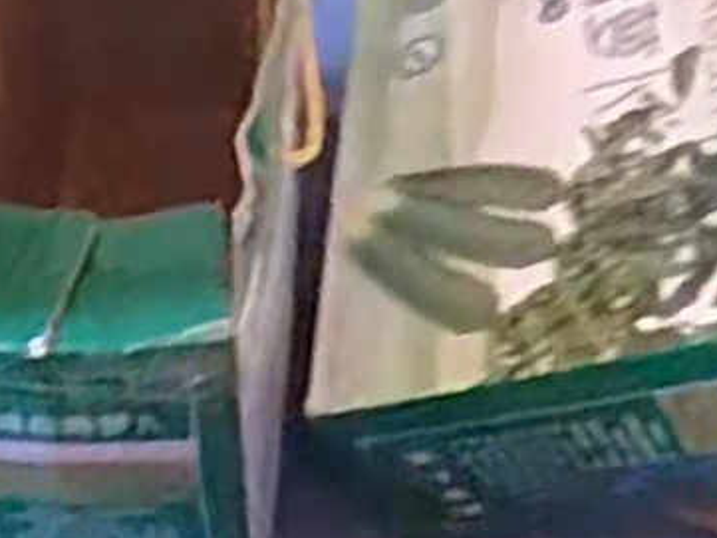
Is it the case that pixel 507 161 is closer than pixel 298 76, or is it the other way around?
pixel 298 76

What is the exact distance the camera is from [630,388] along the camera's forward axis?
0.654 meters

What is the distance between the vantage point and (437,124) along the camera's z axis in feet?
2.513

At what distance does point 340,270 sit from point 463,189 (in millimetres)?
69

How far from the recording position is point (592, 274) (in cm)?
67.6

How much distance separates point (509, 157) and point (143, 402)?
0.238 meters

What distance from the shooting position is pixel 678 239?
66.3 cm

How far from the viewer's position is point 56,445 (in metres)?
0.598

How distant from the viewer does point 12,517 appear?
0.650 meters

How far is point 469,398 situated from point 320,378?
0.071 m

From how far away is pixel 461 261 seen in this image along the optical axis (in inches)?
28.07

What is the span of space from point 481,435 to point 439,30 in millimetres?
227

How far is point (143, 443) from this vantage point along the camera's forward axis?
1.965 feet

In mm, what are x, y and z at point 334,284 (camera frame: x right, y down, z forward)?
(-11, 7, 736)

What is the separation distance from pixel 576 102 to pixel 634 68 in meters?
0.031

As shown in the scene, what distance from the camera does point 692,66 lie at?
0.714m

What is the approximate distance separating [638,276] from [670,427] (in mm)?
65

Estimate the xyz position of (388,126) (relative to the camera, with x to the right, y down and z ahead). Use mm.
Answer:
(15, -71, 777)

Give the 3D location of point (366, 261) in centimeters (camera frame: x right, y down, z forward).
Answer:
(0.4, -0.4, 73.7)
